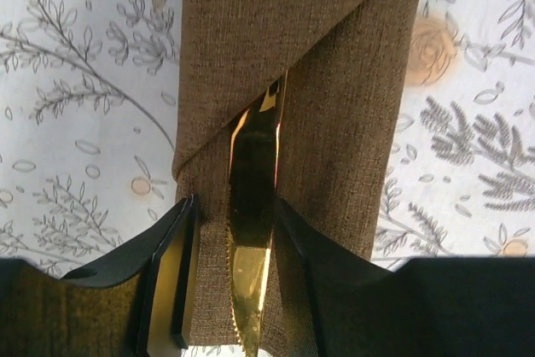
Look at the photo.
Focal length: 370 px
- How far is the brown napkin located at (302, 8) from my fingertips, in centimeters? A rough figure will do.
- The gap is 8 cm.
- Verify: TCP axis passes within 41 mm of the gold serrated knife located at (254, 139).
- yes
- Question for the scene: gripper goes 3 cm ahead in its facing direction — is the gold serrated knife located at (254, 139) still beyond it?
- no
